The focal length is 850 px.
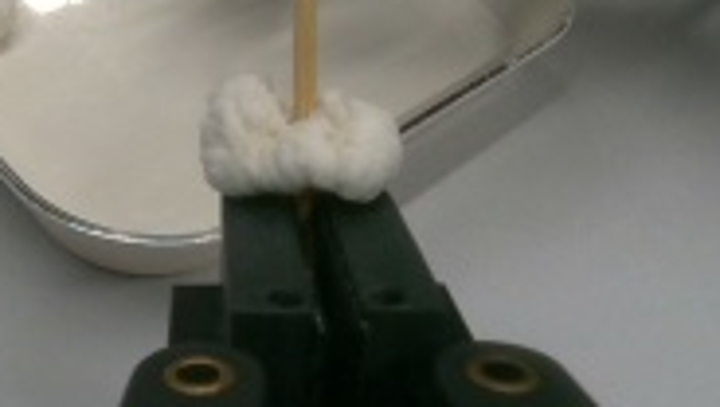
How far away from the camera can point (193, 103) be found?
181mm

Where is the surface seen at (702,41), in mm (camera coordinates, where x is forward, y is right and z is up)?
(253, 92, 45)

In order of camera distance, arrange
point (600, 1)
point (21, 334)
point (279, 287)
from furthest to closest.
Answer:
1. point (600, 1)
2. point (21, 334)
3. point (279, 287)

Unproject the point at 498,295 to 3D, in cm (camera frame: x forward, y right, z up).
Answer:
(17.1, 2.6, -1.8)

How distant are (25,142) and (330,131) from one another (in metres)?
0.100

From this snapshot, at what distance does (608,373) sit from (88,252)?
97 mm

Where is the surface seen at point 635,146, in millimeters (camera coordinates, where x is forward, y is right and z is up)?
(214, 63, 13)

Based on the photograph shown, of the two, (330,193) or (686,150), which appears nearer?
(330,193)

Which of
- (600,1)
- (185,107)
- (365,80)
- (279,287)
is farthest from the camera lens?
(600,1)

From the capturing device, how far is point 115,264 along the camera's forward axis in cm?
14.1

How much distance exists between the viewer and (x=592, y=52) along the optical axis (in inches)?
9.33

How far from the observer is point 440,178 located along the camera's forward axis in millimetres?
189

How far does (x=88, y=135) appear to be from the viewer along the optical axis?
0.167 m

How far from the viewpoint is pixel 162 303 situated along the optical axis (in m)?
0.147

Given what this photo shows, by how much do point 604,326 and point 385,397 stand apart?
0.112m

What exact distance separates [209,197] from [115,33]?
5.3 cm

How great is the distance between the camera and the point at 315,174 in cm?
8.3

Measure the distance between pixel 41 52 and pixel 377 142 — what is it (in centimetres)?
12.2

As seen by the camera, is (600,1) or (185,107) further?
(600,1)

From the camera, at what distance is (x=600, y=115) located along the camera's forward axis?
0.716 feet

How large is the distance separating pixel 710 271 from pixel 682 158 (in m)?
0.035

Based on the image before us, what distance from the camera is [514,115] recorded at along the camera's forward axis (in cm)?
21.0

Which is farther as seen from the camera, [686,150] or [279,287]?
[686,150]
